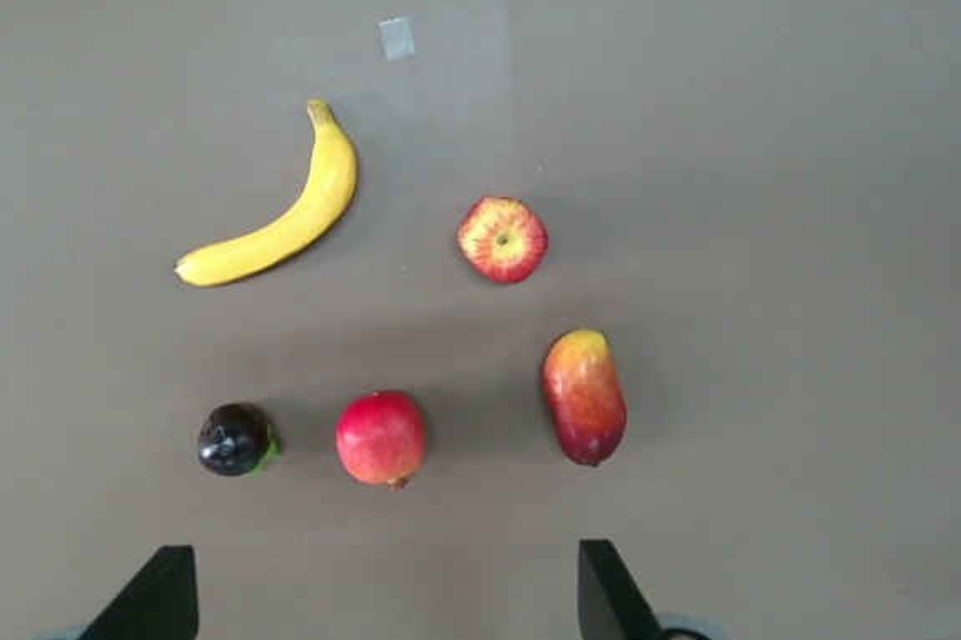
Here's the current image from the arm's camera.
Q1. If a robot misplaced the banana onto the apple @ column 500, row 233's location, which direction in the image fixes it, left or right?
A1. left

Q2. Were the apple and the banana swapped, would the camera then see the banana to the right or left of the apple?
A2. right

